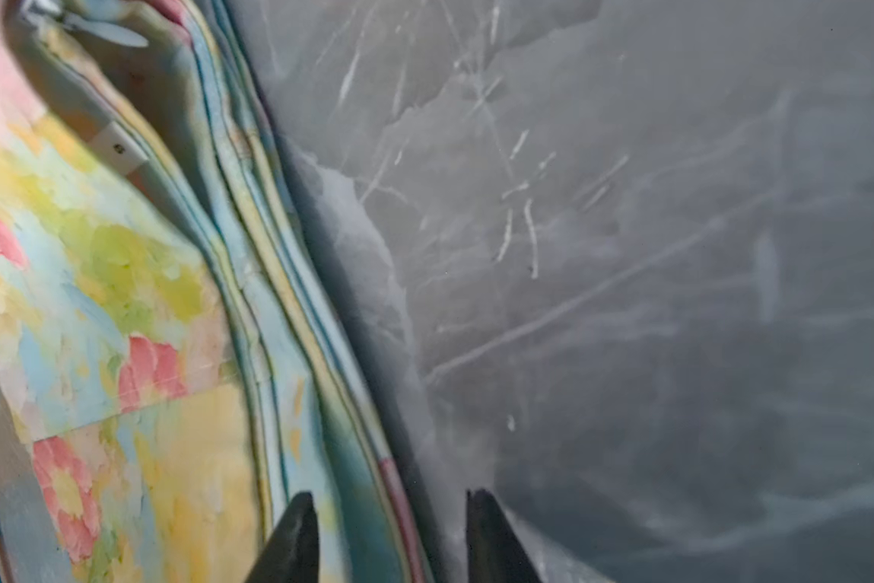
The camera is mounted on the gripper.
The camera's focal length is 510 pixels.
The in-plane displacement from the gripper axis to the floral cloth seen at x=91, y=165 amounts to 76 millimeters left and 44 millimeters up.
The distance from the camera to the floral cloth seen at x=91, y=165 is 128 millimeters.
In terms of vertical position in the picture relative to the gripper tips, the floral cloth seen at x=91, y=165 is further up.
